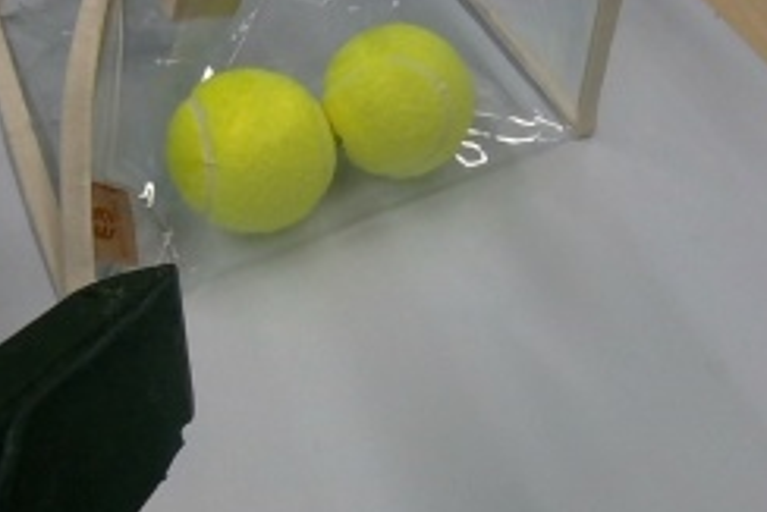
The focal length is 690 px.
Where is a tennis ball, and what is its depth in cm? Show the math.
Pixel: (253, 146)
Endpoints: (168, 150), (334, 150)
Size in the image = 334 - 168 = 166 px
True size: about 6.4 cm
Depth = focal length * true size / size in the image = 690 * 6.4 / 166 = 26.6 cm
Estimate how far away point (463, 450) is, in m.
0.26
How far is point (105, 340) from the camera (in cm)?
6.9
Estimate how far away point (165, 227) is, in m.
0.30
